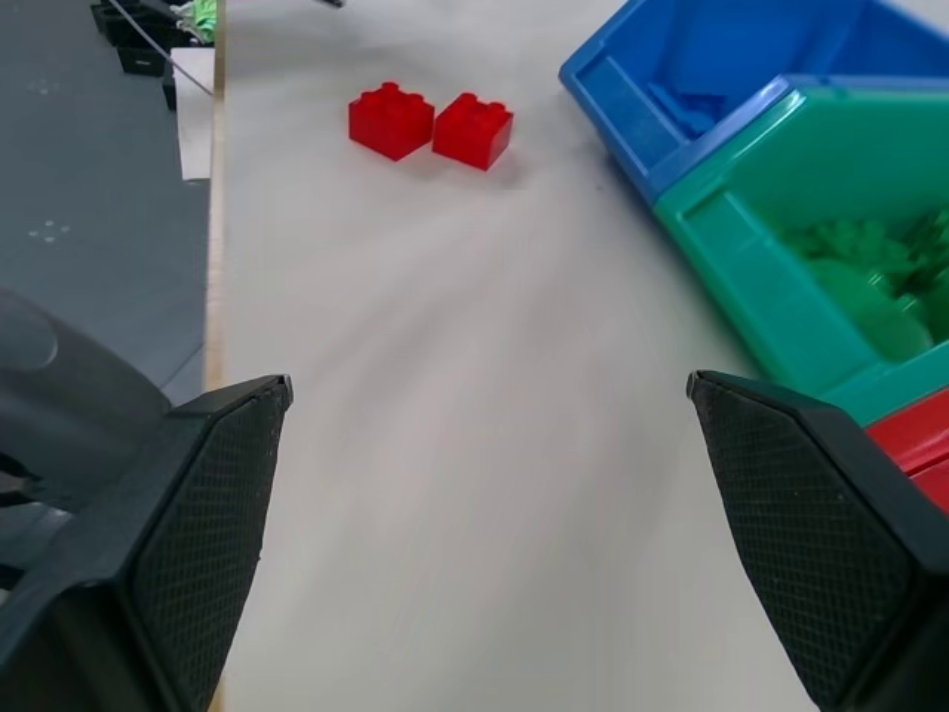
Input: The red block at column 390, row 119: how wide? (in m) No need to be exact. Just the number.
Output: 0.04
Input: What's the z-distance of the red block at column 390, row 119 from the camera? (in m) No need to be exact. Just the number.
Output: 0.28
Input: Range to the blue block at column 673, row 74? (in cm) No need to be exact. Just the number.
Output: 33
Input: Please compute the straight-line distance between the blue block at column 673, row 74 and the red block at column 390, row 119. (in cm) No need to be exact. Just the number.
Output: 17
